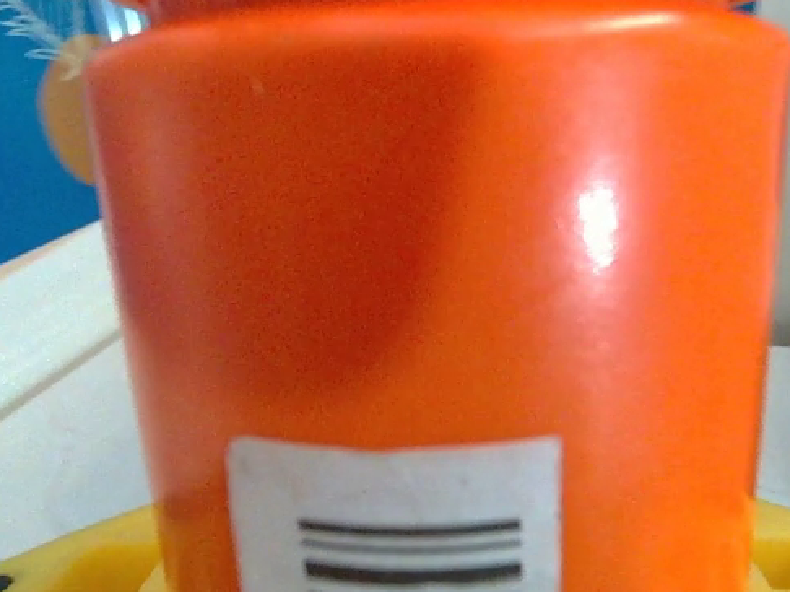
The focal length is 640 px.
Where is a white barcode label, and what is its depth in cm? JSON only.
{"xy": [408, 553], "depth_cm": 4.8}
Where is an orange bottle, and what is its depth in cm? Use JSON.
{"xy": [441, 134], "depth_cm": 4.3}
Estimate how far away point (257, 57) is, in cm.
4.3
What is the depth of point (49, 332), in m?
0.654
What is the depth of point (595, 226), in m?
0.045
